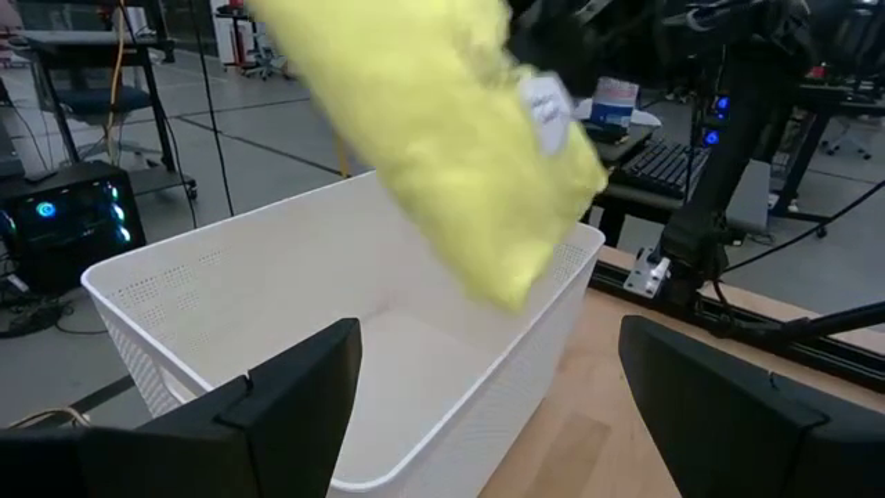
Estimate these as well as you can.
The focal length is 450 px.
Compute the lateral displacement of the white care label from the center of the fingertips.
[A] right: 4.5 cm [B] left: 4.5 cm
A
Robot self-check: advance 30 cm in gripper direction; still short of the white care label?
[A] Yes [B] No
B
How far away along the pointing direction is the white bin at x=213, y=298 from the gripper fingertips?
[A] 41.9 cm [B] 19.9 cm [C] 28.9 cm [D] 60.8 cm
C
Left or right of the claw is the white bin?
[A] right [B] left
B
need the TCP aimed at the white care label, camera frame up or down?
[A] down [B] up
B
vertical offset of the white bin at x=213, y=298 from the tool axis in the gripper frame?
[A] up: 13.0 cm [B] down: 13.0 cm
B
